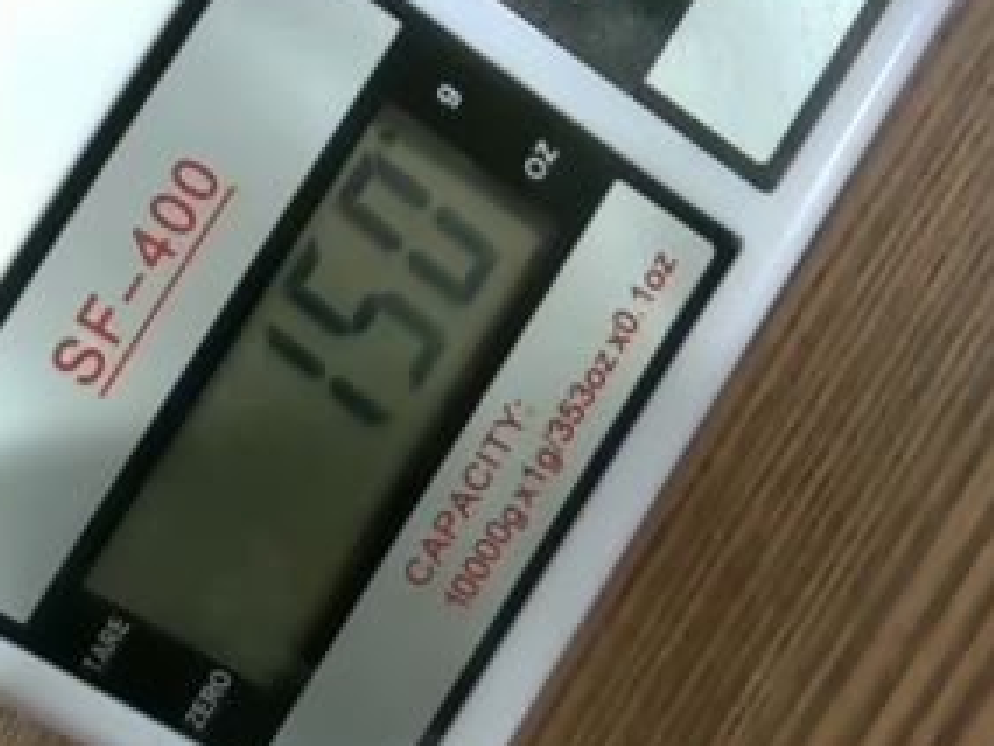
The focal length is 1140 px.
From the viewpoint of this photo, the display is 104 millimeters away.
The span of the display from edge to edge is 20 millimeters.
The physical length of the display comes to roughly 51 millimeters.
